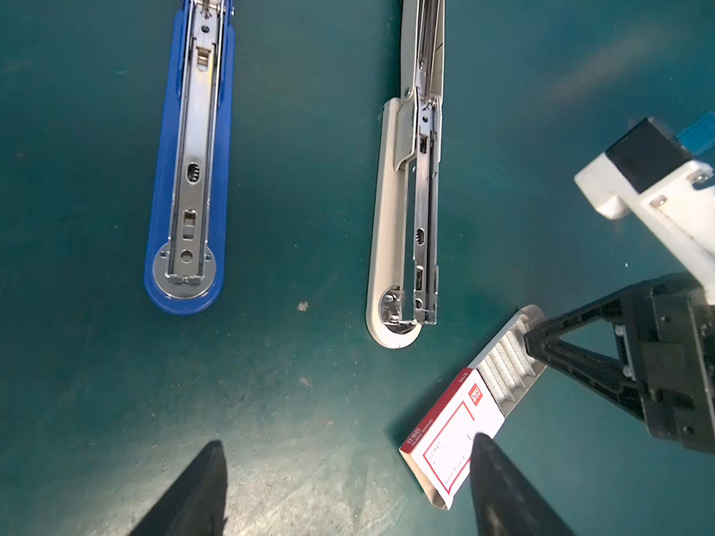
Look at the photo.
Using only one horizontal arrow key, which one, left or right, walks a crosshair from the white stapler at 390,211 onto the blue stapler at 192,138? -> left
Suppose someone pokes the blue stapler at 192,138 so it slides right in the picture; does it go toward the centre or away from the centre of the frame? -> toward the centre
